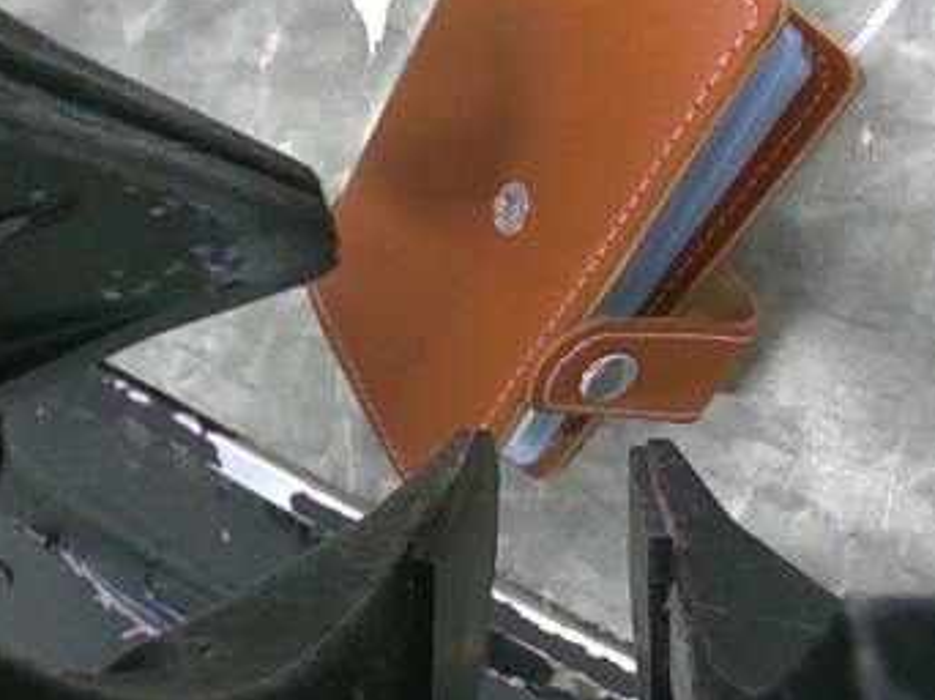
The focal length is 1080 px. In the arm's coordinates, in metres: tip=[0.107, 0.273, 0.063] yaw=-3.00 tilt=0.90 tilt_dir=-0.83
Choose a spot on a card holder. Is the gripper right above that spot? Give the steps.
Card holder: pixel (597, 34)
Where the gripper would land: (713, 397)
Gap right in the image: about -0.013 m
Gap up in the image: about 0.058 m
Image right, in the arm's axes = (cos(yaw), sin(yaw)) = (cos(-3.00), sin(-3.00)) = (-0.990, -0.141)
Image up, in the arm's axes = (-sin(yaw), cos(yaw)) = (0.141, -0.990)
Move = gap right * image right + gap up * image up = -0.013 * (-0.990, -0.141) + 0.058 * (0.141, -0.990) = (0.021, -0.056) m
Target = tip + move = (0.107, 0.273) + (0.021, -0.056) = (0.128, 0.217) m
Distance to move = sqrt(0.021^2 + (-0.056)^2) = 0.060 m
Lined up (within 0.02 m)? 0.060 >= 0.02, so no
